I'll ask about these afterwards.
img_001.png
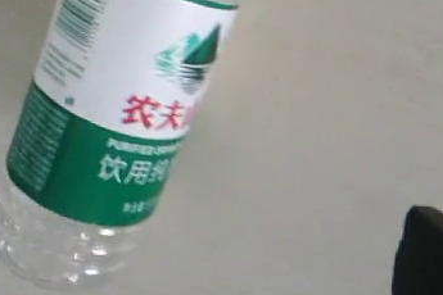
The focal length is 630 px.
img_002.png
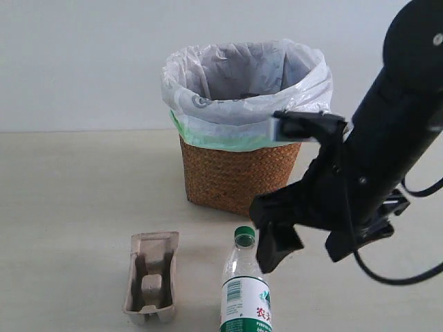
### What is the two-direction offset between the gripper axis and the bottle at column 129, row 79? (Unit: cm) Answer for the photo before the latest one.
Left 1.8 cm, up 0.0 cm.

